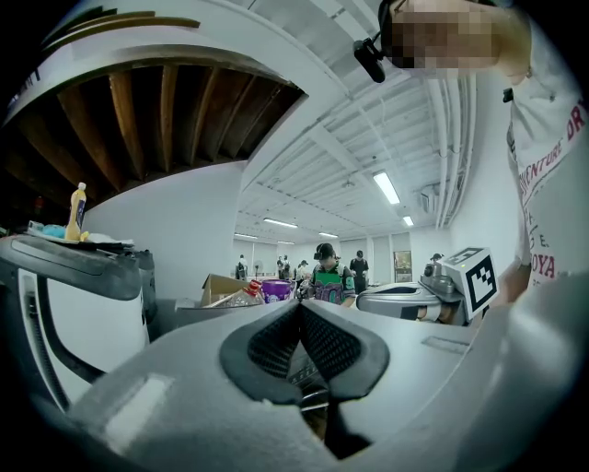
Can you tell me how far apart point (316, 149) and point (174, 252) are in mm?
2186

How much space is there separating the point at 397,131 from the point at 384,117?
0.29 metres

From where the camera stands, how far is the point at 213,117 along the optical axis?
0.88 metres

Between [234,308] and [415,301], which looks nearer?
[415,301]

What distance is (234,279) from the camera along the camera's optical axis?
1329 millimetres

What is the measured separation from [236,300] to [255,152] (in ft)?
5.59

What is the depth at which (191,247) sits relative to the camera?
133.8 cm

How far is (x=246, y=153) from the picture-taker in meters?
1.78

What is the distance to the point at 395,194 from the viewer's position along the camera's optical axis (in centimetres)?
200.4

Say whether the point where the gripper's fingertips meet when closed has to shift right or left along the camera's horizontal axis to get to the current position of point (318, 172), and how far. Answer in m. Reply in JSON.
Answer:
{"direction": "right", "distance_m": 0.390}

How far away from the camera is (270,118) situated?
1237mm

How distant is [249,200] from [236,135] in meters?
2.23

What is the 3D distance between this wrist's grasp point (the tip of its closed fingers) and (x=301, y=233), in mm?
4792

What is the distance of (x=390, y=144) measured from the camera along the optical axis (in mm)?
1466

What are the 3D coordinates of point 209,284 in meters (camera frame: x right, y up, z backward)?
(-0.745, -0.445, -1.043)

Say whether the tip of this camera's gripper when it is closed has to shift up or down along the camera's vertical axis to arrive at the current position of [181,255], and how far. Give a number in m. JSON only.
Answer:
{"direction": "down", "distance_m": 0.199}

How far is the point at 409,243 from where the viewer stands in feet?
12.87

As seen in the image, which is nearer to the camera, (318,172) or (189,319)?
(189,319)

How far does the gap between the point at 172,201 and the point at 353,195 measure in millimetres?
3184

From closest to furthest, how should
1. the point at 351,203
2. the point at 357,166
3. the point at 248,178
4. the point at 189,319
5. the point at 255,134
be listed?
the point at 189,319
the point at 255,134
the point at 357,166
the point at 248,178
the point at 351,203

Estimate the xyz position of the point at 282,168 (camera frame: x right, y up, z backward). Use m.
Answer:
(-0.222, 1.090, -2.223)

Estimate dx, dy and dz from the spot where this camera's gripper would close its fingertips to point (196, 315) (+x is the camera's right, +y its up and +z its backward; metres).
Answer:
(-0.476, -0.337, -0.404)

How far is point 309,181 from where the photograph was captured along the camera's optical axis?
101.08 inches

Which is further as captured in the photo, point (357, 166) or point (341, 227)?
point (341, 227)

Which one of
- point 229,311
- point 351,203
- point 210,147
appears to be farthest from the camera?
point 351,203

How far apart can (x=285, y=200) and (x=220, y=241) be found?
1923mm

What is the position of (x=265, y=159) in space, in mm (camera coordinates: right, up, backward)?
(-399, 959, -1667)
